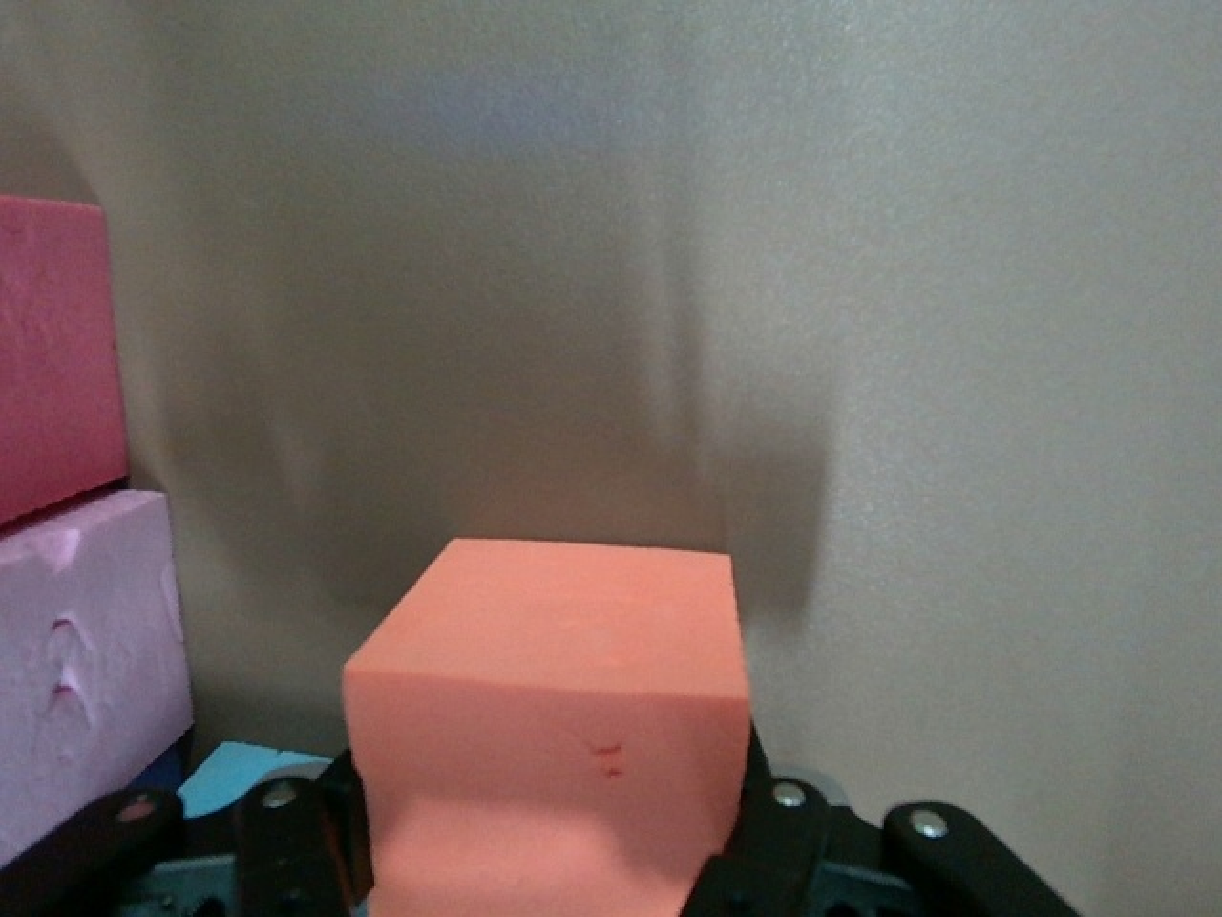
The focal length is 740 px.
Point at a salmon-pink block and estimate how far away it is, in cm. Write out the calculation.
Pixel: (548, 707)
Opposite edges: (348, 728), (749, 728)
Size in pixels = 749 - 348 = 401 px
Real size: about 6.1 cm
Depth = focal length * real size / size in pixels = 740 * 6.1 / 401 = 11.3 cm
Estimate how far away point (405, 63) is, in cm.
14.3
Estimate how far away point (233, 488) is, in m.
0.169
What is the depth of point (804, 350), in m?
0.151
